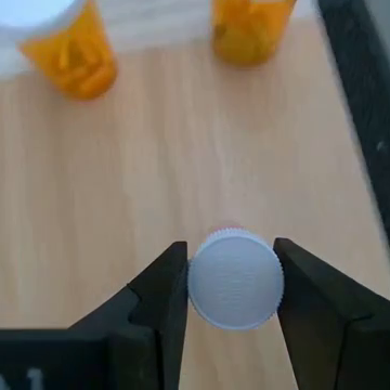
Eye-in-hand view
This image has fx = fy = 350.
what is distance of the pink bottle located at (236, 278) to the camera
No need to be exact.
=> 92 mm
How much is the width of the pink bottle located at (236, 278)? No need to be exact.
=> 25 mm
